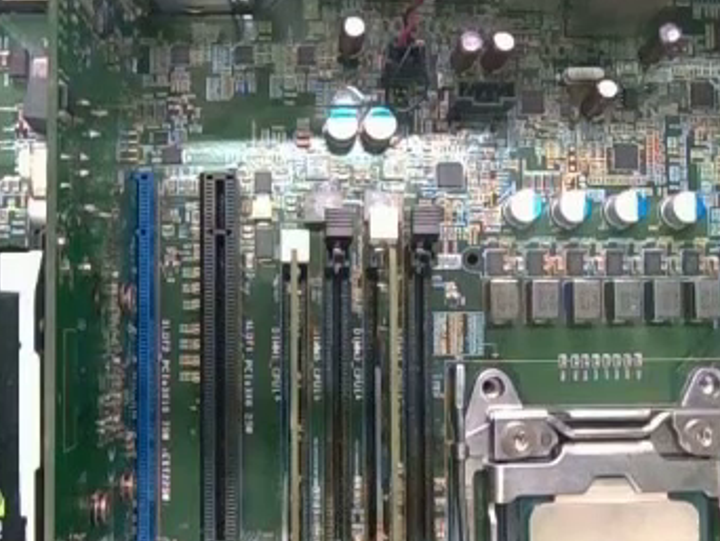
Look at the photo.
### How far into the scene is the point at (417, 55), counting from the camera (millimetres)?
roughly 199 mm

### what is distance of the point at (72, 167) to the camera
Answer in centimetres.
roughly 14.6 cm

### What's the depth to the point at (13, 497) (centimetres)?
roughly 13.4 cm

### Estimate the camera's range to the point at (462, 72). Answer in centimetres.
roughly 21.5 cm

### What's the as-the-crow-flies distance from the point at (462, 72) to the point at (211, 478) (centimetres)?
roughly 12.0 cm

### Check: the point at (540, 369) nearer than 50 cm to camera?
yes

